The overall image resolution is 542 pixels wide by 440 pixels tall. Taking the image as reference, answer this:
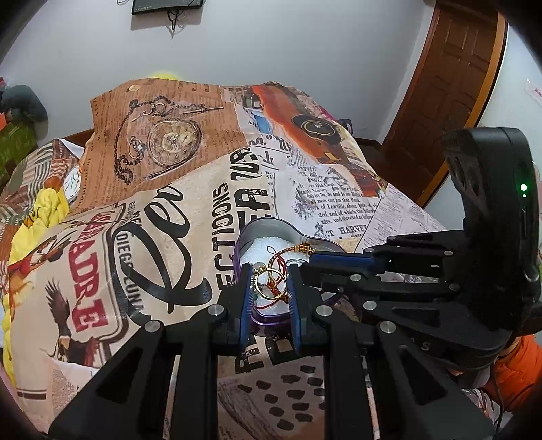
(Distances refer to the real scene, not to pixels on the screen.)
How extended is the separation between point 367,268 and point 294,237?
3.08 inches

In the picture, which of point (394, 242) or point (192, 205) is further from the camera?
point (192, 205)

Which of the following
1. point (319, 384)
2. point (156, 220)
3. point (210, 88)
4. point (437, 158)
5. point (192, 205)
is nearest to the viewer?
point (319, 384)

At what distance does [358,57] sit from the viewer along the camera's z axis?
1174 mm

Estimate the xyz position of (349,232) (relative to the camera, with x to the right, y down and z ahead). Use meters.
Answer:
(0.095, 0.015, 0.240)

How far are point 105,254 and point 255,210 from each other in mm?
169

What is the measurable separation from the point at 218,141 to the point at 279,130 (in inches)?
7.76

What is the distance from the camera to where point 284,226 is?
0.642ft

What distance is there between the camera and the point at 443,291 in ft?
0.251

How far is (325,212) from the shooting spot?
10.07 inches

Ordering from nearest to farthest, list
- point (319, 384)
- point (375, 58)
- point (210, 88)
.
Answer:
point (319, 384), point (210, 88), point (375, 58)

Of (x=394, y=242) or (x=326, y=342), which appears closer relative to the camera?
(x=326, y=342)

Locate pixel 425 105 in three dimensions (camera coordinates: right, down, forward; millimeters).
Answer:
(1414, -1039, 1303)

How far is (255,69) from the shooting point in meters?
1.102

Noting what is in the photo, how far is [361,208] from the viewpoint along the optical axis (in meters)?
0.277

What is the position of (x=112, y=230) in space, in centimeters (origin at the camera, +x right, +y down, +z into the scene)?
(-16.6, 1.1, 17.3)

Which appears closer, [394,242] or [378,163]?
[394,242]

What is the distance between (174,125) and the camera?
1.377 ft

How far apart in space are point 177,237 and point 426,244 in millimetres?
237

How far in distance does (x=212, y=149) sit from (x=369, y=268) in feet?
1.226

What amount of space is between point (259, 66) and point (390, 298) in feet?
4.741

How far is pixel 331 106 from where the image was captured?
4.967ft

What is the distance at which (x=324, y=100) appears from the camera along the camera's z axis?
144.6cm
